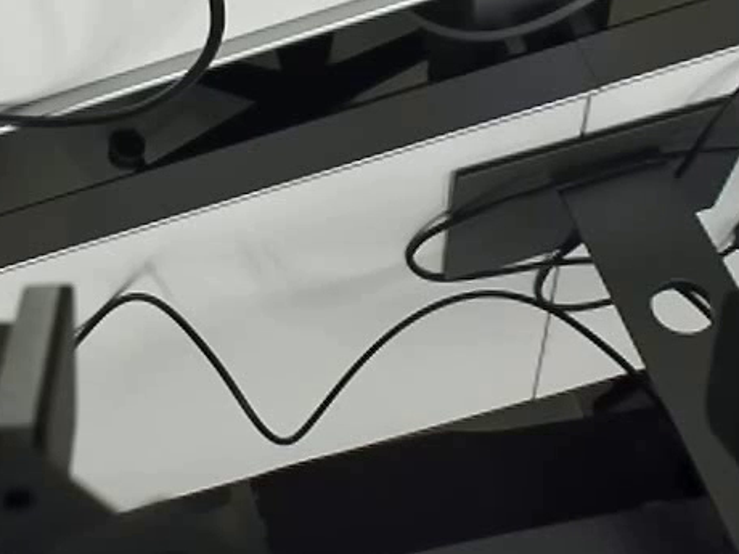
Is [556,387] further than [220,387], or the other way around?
[556,387]

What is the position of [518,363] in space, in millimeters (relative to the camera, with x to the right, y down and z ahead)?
(152, 90, 1303)

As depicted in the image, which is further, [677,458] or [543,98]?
[677,458]

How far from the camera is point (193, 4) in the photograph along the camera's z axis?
0.615m

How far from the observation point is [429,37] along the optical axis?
30.21 inches

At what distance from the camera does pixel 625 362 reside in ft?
3.864

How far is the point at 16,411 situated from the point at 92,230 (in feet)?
2.287

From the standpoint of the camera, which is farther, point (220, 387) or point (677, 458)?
point (220, 387)

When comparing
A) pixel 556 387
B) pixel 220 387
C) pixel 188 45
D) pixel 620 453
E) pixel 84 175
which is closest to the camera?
pixel 188 45

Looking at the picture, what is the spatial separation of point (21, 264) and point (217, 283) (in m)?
0.179

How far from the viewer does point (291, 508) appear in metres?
0.831

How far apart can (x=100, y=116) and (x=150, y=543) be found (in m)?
0.594

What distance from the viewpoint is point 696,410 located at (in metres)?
0.823

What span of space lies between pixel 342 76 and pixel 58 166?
0.646 ft

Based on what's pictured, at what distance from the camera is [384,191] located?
2.868ft

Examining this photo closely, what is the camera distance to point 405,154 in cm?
83.4

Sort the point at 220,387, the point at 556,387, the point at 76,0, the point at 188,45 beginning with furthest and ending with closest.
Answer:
the point at 556,387 → the point at 220,387 → the point at 188,45 → the point at 76,0

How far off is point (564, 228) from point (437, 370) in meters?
0.307

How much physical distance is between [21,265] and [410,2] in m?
0.331

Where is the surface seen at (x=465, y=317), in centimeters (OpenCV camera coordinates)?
(8.6, 3.6, 114.8)

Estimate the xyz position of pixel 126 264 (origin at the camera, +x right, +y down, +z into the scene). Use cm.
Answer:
(-17.7, -0.9, 84.6)

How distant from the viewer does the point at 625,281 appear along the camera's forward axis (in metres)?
0.875

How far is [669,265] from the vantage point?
0.879 metres
